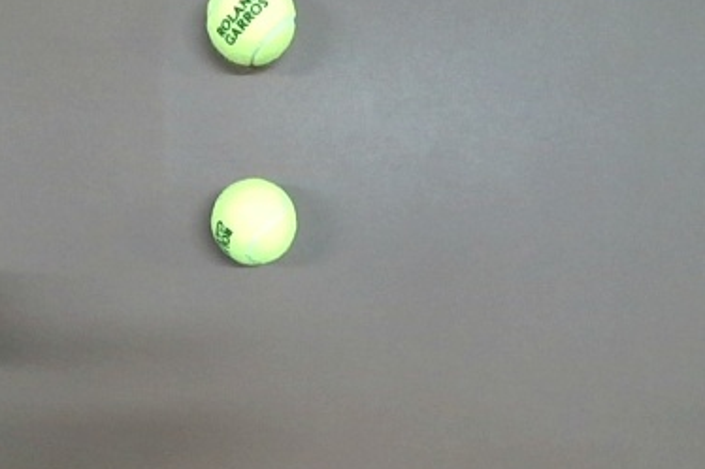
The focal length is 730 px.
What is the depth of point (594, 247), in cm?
62.3
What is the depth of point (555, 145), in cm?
61.3
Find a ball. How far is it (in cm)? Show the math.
Location: (251, 8)
Endpoints: (208, 18), (295, 18)
Span in the image = 295 − 208 = 87 px
Physical span ≈ 6.5 cm
Depth = focal length × physical span ÷ span in the image = 730 × 6.5 ÷ 87 = 54.5 cm
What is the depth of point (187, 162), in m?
0.605
